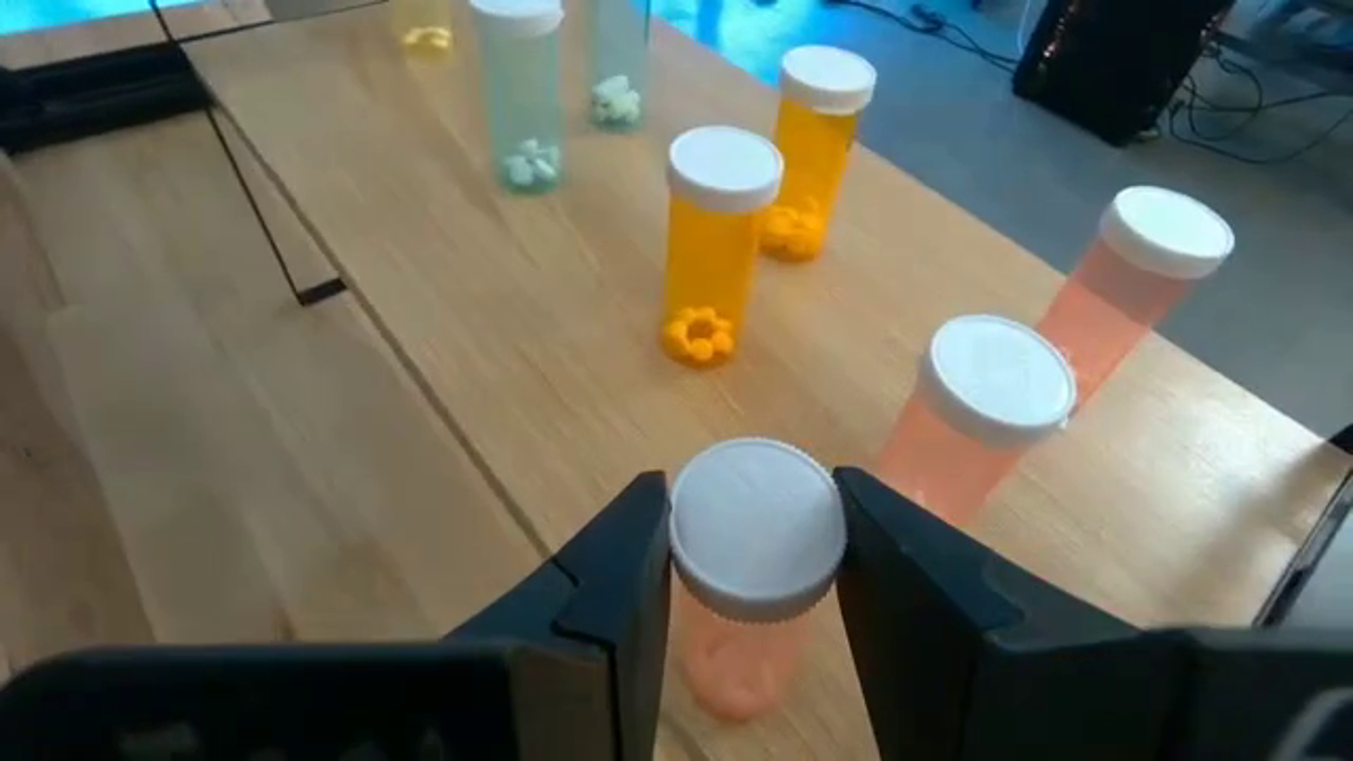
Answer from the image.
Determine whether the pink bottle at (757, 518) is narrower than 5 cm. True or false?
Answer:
true
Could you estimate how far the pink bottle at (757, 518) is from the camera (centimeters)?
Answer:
9.7 cm.
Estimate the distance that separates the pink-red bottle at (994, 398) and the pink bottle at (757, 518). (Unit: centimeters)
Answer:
I'd say 6.4 cm.
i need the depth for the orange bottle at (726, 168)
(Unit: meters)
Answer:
About 0.169 m from the camera.
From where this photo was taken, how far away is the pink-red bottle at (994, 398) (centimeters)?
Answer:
Roughly 13.4 cm from the viewpoint.
